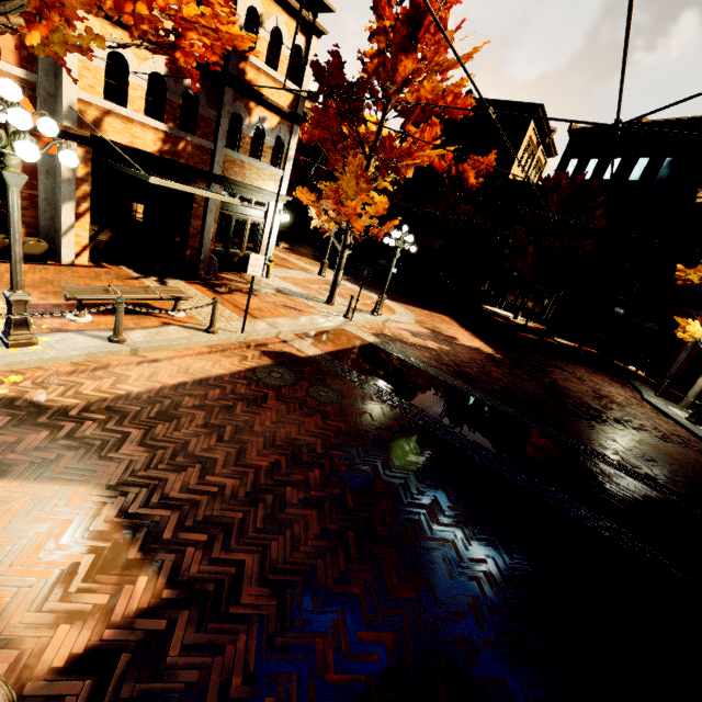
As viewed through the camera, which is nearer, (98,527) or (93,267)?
(98,527)

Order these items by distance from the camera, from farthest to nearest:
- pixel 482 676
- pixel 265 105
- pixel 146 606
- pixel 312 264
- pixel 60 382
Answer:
pixel 312 264, pixel 265 105, pixel 60 382, pixel 482 676, pixel 146 606

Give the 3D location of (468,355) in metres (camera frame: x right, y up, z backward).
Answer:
(4.60, -0.19, -13.70)

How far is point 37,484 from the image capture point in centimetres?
378

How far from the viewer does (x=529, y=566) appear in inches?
187

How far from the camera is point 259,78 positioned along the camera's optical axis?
38.1 ft

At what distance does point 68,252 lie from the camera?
959cm

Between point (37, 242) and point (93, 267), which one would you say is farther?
point (93, 267)

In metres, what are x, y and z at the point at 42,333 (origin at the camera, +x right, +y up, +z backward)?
(-5.42, 0.30, -6.16)

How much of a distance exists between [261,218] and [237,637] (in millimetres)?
13939

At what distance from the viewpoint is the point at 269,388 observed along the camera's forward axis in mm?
7008

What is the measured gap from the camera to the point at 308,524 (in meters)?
4.32

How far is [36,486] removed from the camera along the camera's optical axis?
148 inches

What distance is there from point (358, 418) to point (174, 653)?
15.0 feet

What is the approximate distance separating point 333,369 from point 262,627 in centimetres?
599

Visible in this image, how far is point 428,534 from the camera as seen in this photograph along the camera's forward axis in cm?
475

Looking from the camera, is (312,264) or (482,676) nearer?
(482,676)

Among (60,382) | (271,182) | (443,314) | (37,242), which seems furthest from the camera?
(443,314)

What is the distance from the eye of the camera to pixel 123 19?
3912 millimetres

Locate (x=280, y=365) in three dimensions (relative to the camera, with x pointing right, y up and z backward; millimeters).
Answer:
(-1625, -340, -8062)

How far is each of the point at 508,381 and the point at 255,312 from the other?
8.79 metres

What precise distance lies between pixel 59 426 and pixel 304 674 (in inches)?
164

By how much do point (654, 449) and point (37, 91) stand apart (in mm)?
18637
